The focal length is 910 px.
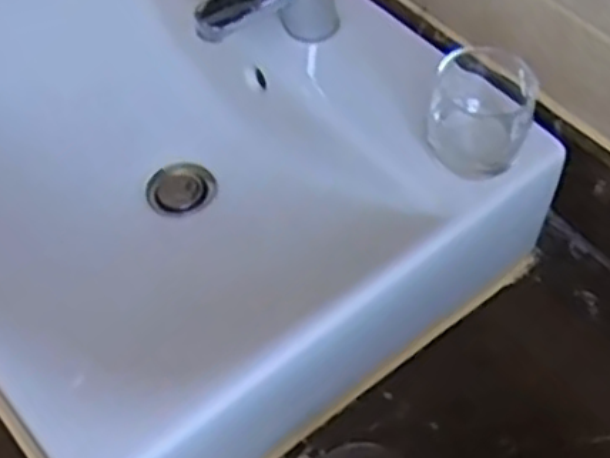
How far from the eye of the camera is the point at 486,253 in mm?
714

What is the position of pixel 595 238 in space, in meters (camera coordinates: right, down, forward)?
(0.250, 0.009, 0.787)

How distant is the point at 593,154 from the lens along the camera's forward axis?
0.749m

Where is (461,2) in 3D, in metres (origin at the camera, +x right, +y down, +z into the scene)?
(0.136, -0.198, 0.792)

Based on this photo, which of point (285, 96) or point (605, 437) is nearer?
point (605, 437)

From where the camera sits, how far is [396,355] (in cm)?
73.0

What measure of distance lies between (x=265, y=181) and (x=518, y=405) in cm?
28.2

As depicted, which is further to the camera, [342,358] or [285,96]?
[285,96]

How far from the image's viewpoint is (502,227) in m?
0.695

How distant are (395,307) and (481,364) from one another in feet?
0.377

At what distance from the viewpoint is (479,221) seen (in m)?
0.664

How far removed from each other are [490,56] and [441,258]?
148mm

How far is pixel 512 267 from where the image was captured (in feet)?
2.562

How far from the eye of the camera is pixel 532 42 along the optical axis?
73.8cm

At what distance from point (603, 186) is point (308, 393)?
304 mm

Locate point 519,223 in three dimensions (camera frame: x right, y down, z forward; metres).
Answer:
(0.169, -0.005, 0.717)

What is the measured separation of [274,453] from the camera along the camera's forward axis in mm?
679

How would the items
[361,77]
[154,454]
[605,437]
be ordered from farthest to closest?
[361,77] > [605,437] > [154,454]

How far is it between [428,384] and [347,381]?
0.230 feet

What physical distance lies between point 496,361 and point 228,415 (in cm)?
25.6

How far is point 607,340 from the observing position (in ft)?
2.446

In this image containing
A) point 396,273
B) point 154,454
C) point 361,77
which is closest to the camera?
point 154,454
